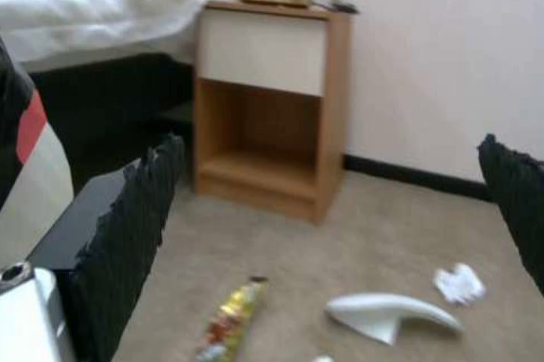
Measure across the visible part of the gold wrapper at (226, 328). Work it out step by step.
Physical size ≈ 7.0 cm
Edges: (210, 320), (243, 337)
Size in pixels = √((243 − 210)² + (337 − 320)²) = 37 px
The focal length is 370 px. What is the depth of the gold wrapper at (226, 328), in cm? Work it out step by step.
Distance = focal length × physical size / size in pixels = 370 × 7.0 / 37 = 70.0 cm
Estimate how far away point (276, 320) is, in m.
0.70
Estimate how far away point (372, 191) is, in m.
1.20
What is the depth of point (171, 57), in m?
1.05
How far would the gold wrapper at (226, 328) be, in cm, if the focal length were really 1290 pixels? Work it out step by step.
Distance = focal length × physical size / size in pixels = 1290 × 7.0 / 37 = 244.1 cm
